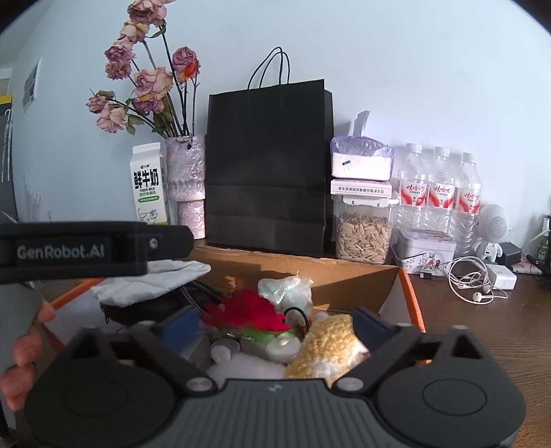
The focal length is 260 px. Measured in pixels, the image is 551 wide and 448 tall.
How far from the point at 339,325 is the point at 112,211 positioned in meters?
0.96

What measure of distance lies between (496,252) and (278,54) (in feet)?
2.11

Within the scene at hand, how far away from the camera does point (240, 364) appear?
6.72 inches

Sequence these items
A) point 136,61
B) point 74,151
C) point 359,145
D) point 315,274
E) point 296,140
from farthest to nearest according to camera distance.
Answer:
point 74,151 > point 136,61 > point 296,140 > point 359,145 > point 315,274

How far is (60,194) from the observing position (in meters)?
1.00

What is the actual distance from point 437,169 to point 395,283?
0.31 m

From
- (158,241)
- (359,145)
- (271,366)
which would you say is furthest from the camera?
(359,145)

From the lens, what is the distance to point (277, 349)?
0.576ft

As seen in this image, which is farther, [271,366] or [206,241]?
[206,241]

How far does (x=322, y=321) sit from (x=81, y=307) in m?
0.25

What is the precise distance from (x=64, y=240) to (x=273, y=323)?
14.9 cm

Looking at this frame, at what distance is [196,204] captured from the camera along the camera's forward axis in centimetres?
55.7

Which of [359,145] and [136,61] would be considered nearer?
[359,145]

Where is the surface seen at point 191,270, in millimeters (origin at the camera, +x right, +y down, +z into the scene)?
(-79, 20, 232)

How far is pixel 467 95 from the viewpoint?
354mm

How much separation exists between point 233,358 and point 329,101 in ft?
1.39

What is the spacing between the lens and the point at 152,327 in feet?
0.29

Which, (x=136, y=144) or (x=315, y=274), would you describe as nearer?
(x=315, y=274)

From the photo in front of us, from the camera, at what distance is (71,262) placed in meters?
0.08

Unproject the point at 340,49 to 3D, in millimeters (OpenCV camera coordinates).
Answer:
(139, -430, 418)

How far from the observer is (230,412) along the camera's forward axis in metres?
0.05

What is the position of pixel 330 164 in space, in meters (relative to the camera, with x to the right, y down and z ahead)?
(0.094, -0.147, 0.425)

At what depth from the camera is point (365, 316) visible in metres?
0.12
